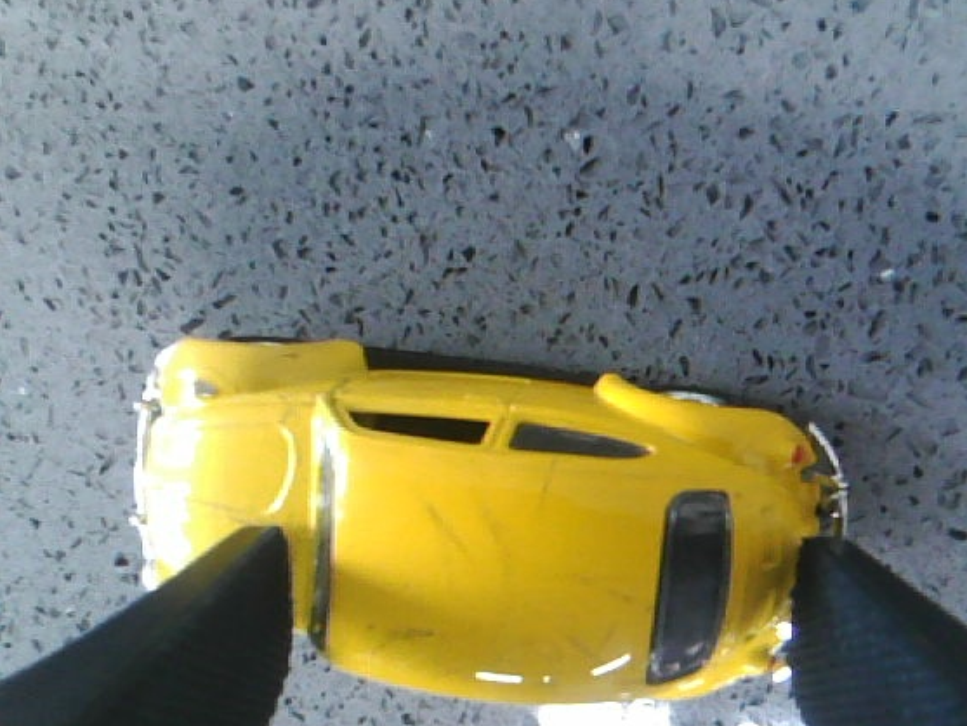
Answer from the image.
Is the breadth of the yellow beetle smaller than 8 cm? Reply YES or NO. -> YES
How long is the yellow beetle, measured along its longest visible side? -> 9.0 cm.
